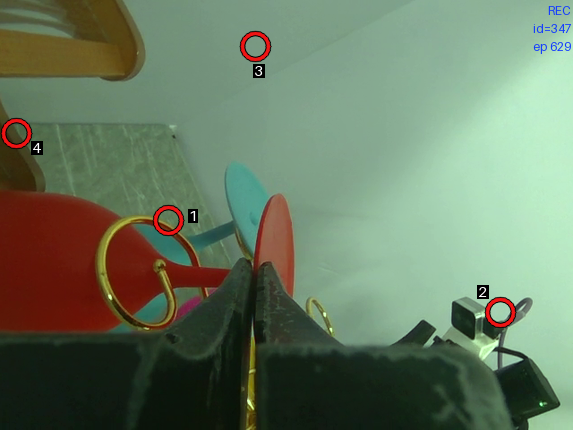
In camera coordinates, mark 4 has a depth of 29.4 centimeters.
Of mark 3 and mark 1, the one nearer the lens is mark 3.
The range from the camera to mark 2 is 85.0 centimeters.
